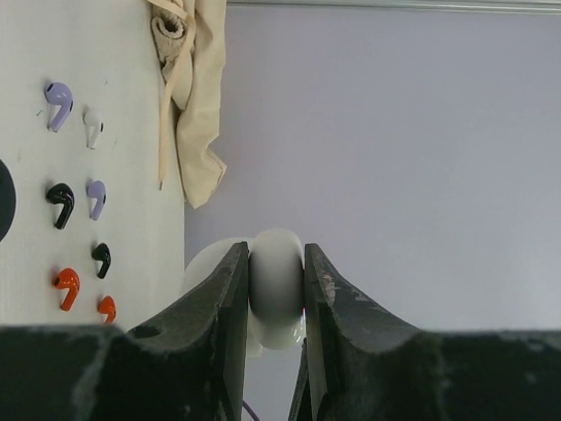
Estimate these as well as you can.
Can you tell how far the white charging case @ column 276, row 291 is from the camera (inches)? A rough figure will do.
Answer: 5 inches
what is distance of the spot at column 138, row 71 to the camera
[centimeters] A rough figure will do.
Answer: 47 centimeters
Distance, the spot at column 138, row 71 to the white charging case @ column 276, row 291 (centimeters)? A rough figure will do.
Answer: 41 centimeters
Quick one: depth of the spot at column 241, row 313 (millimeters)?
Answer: 116 millimeters
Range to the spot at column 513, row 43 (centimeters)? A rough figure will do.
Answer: 84 centimeters
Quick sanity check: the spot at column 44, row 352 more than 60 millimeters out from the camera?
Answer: no
